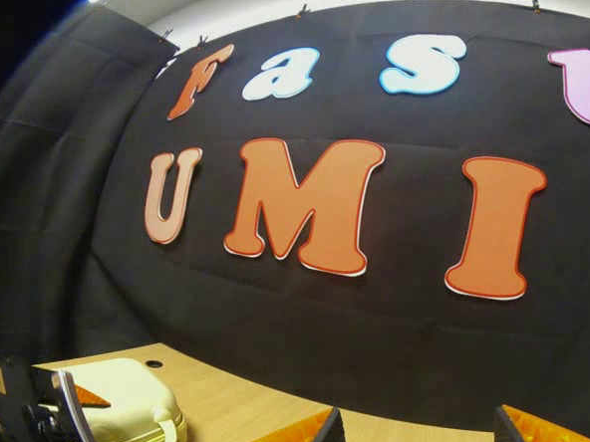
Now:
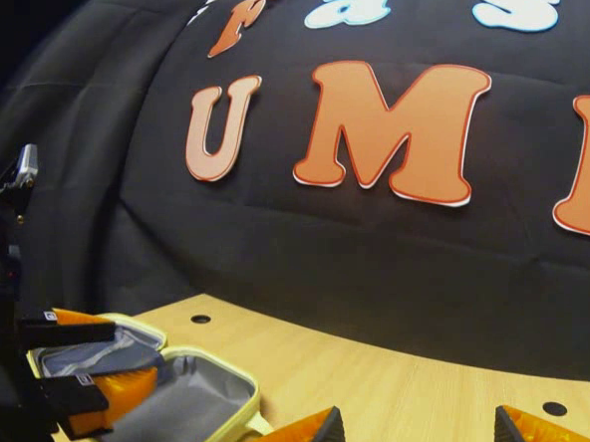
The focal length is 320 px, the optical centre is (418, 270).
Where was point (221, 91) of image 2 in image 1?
[173, 158]
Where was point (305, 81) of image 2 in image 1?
[235, 157]
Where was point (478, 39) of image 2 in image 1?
[381, 107]
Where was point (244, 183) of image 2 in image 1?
[188, 248]
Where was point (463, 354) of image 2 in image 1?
[378, 408]
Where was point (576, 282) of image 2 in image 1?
[475, 341]
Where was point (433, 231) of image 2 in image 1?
[338, 298]
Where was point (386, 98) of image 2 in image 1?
[296, 174]
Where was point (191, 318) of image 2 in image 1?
[146, 362]
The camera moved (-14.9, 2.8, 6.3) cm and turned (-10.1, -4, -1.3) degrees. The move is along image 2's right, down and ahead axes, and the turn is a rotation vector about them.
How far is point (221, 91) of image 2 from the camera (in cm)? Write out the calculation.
Same point in image 1: (173, 158)
Lens distortion: too large to triangulate
Depth: about 60.3 cm
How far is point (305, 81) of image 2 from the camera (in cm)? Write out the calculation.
Same point in image 1: (235, 157)
Lens distortion: too large to triangulate
Depth: about 55.6 cm
